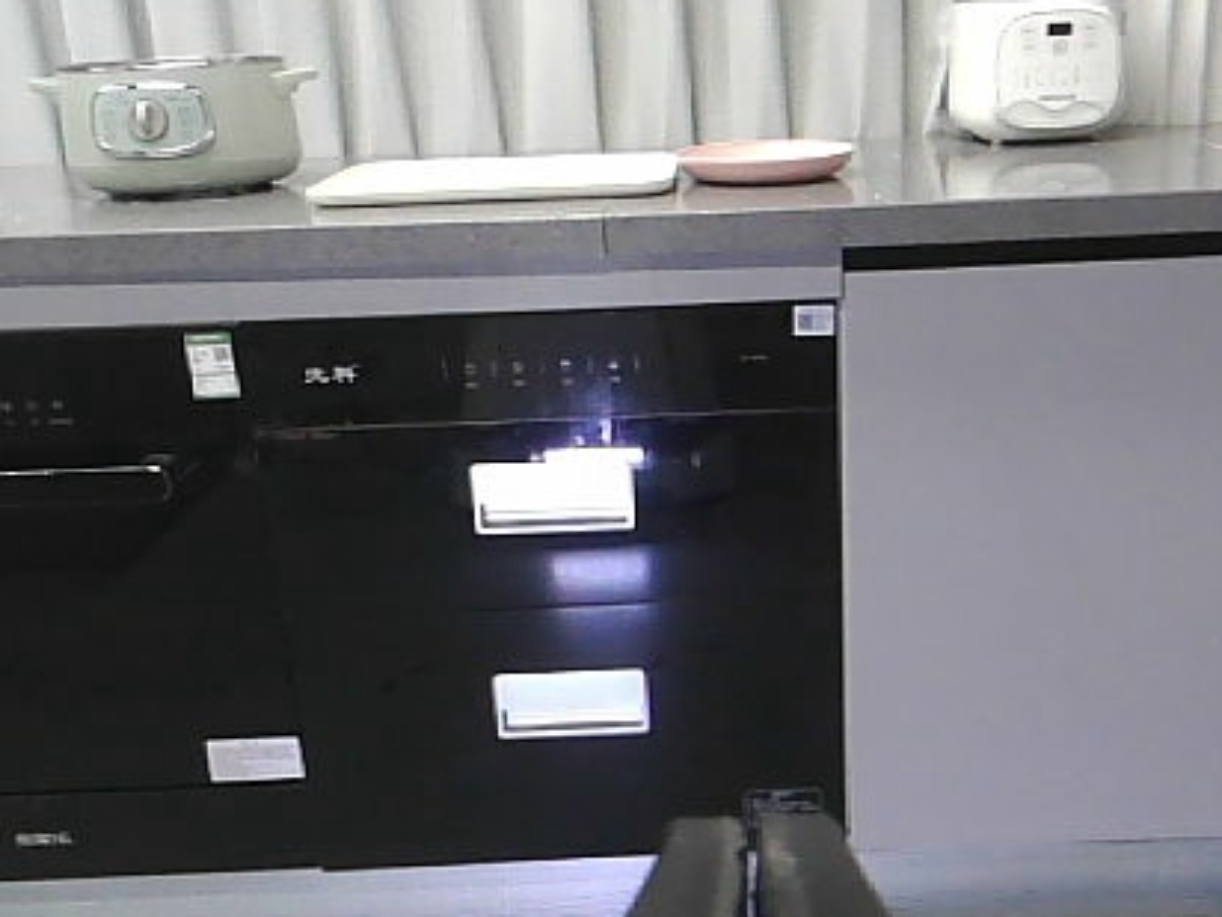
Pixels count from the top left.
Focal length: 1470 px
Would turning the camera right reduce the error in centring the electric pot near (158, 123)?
no
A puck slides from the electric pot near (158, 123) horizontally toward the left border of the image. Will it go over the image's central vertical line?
no
